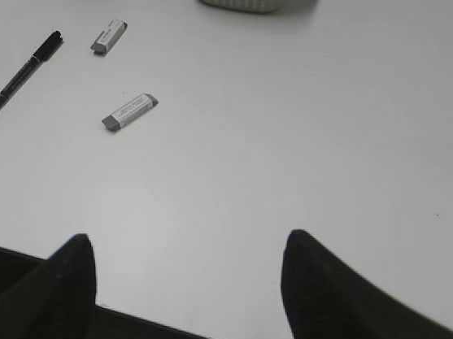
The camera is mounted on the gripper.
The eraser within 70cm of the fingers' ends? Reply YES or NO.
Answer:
YES
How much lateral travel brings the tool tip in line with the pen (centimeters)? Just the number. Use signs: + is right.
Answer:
-18
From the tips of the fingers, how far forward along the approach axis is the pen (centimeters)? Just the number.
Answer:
36
